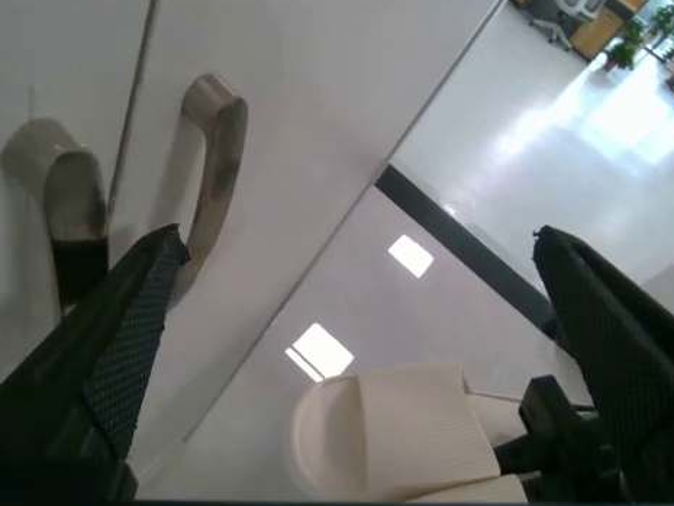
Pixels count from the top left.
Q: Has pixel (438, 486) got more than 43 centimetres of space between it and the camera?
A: No
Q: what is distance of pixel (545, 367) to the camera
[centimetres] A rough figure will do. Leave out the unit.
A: 153
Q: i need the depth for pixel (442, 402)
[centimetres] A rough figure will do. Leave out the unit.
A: 31
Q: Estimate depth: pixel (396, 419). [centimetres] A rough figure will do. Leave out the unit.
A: 29
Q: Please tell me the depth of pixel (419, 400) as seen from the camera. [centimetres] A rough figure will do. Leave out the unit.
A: 30
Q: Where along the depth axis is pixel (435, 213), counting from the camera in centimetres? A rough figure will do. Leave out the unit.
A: 183
